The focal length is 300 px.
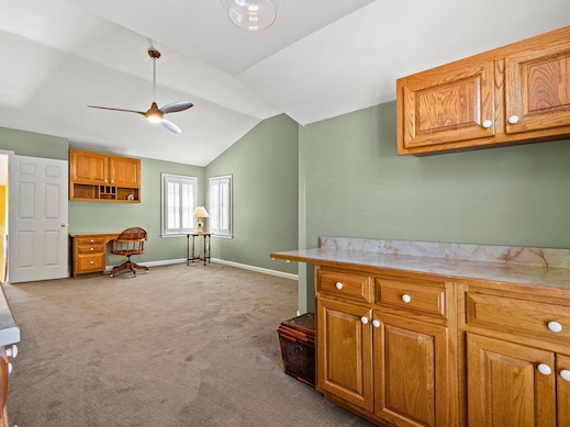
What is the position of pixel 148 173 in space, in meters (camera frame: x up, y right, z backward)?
(0.91, -3.16, -6.79)

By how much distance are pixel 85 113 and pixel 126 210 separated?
2248 mm

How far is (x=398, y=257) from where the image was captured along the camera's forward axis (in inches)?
81.0

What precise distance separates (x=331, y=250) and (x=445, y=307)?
1.13 metres

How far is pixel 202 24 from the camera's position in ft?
6.33

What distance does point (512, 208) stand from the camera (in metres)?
1.80

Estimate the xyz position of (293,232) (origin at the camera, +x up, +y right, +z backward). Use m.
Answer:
(-0.36, 0.16, -5.68)

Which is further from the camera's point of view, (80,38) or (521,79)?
(80,38)

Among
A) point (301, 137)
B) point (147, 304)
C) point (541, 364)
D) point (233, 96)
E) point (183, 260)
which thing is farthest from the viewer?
point (183, 260)

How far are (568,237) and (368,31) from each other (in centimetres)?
167

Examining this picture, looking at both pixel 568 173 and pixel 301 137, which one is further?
pixel 301 137

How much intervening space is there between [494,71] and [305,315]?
2017 millimetres

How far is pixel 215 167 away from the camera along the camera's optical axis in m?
7.47

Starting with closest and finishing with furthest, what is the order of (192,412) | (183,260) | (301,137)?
(192,412), (301,137), (183,260)

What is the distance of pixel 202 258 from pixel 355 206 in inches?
222

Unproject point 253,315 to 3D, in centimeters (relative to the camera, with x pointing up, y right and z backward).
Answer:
(-121, -38, -349)

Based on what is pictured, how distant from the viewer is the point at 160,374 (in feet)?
7.13

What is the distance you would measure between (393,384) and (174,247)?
6550mm

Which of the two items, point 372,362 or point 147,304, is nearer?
point 372,362

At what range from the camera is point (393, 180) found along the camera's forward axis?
2.29m

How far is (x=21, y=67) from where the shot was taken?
12.6 feet

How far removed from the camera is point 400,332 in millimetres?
1528

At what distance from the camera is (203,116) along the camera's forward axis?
5.76 meters
